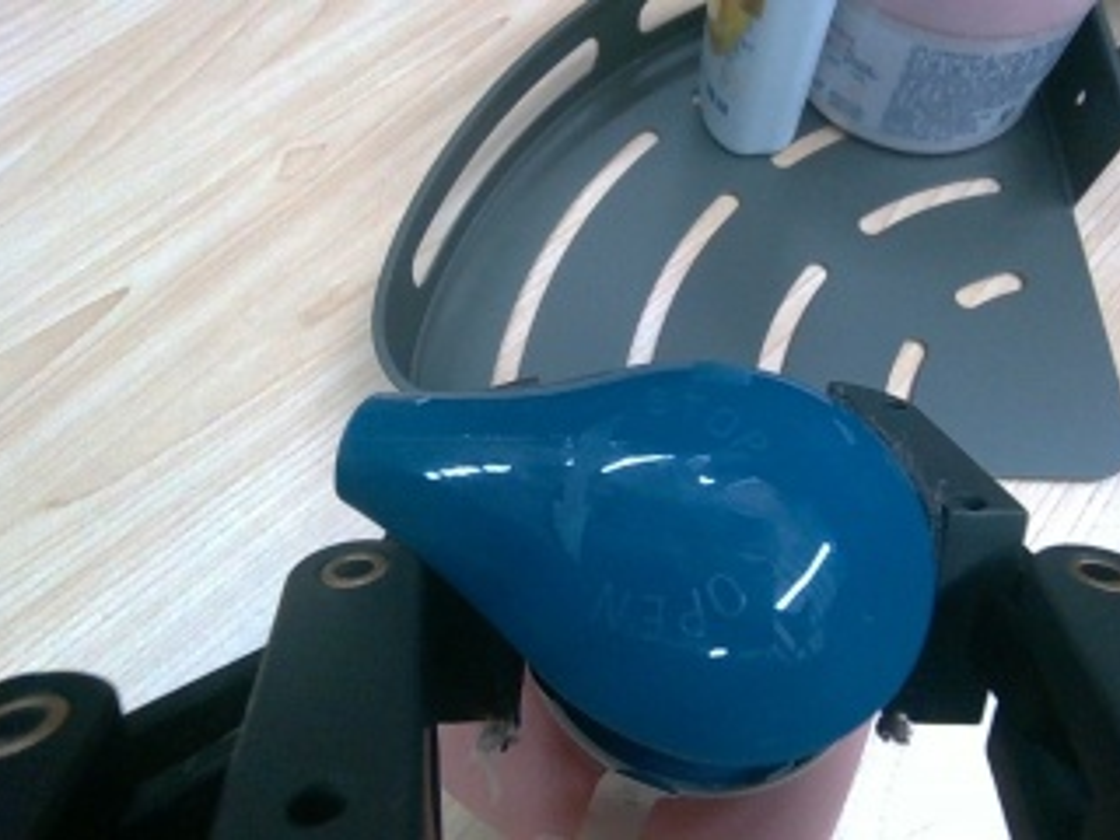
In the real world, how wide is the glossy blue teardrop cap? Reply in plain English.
47mm, roughly.
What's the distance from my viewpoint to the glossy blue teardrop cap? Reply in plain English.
Approximately 71mm.
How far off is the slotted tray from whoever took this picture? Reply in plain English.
Looks like 238mm.
